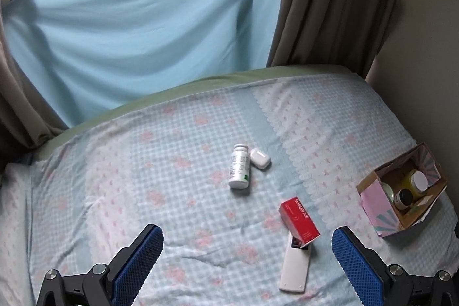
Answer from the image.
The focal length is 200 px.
1. The red carton seen at (293, 212): how wide? Use millimetres. Just the number.
52
2. What's the distance to the cardboard box seen at (387, 219) from the camera position? Use millimetres. Just the number.
409
3. Is the red carton seen at (293, 212) or is the small white case seen at (260, 159) the farther one from the camera?
small white case
4. What's the spatial distance between the small white case seen at (260, 159) and the red carton seen at (293, 212)? Use millimetres. Just the number.
170
5. Along the viewing direction, how far away is the white bottle seen at (240, 168)? Use millimetres. Just the number.
475
